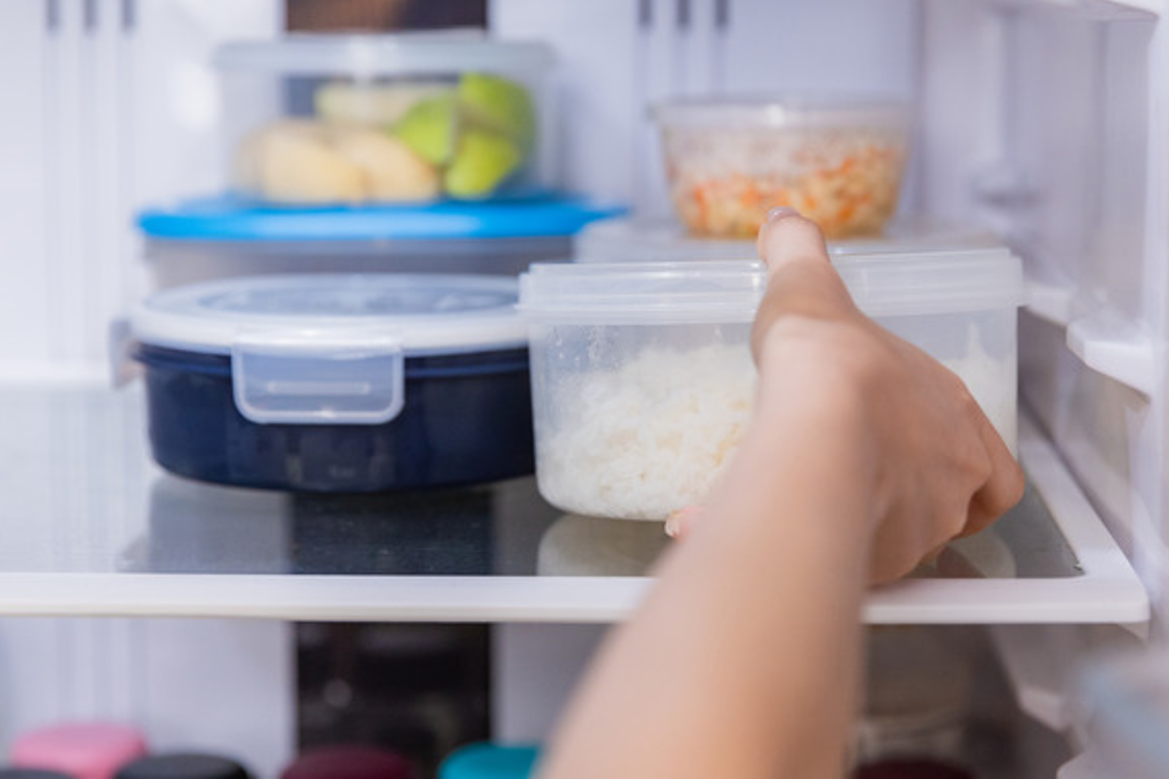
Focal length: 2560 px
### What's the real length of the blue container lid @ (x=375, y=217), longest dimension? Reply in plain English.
Along its longest axis, the blue container lid @ (x=375, y=217) measures 8.0 inches.

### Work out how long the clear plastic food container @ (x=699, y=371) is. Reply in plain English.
The maximum extent of the clear plastic food container @ (x=699, y=371) is roughly 6.4 inches.

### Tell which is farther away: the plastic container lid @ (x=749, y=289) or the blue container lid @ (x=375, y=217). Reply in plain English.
Checking the plastic container lid @ (x=749, y=289) against the blue container lid @ (x=375, y=217), the farther from the camera turns out to be the blue container lid.

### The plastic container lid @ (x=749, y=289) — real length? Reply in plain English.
In real life, the plastic container lid @ (x=749, y=289) is about 6.4 inches long.

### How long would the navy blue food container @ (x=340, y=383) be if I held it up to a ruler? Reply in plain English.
Measured along its longest side, the navy blue food container @ (x=340, y=383) is about 5.3 inches.

